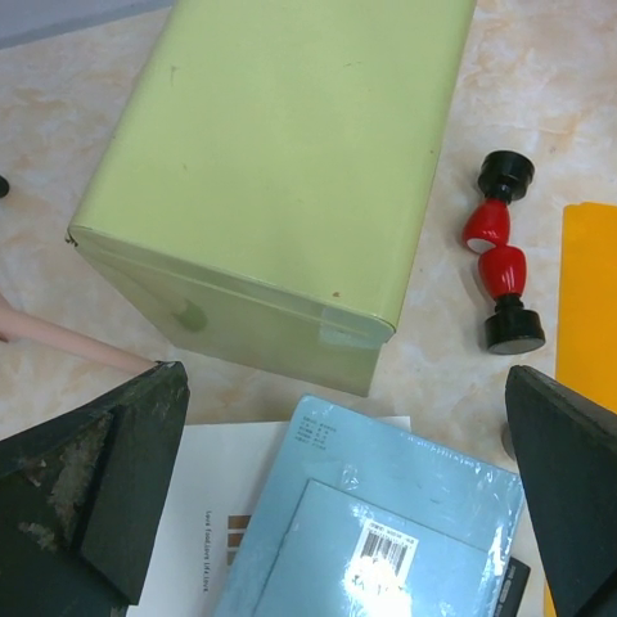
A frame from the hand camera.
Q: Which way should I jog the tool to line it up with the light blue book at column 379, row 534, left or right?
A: Right, judging by the image.
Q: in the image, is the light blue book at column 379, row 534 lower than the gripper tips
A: Yes.
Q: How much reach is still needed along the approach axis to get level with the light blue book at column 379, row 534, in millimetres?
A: It's 27 mm.
